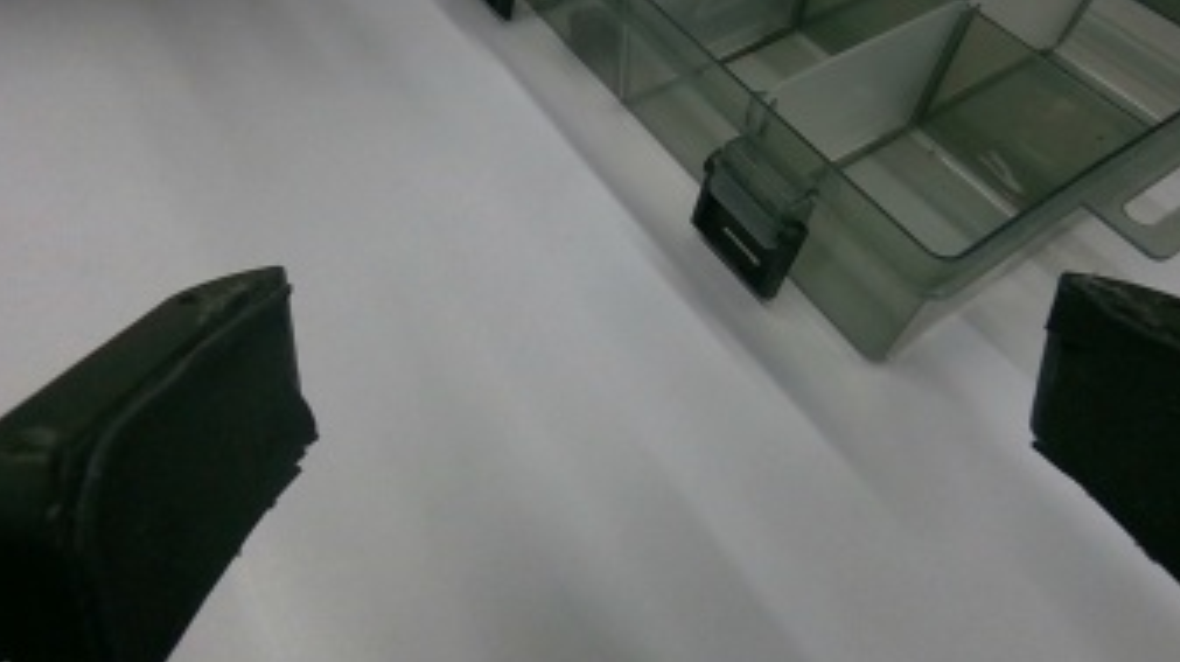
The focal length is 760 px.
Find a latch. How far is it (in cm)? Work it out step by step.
Pixel: (754, 204)
Edges: (706, 180), (797, 250)
Size in the image = √((797 − 706)² + (250 − 180)²) = 115 px
Actual size ≈ 2.5 cm
Distance from the camera = focal length × actual size ÷ size in the image = 760 × 2.5 ÷ 115 = 16.5 cm
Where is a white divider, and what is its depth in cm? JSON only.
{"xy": [852, 99], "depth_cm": 17.9}
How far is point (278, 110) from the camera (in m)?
0.21
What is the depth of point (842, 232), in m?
0.15
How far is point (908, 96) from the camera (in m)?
0.19
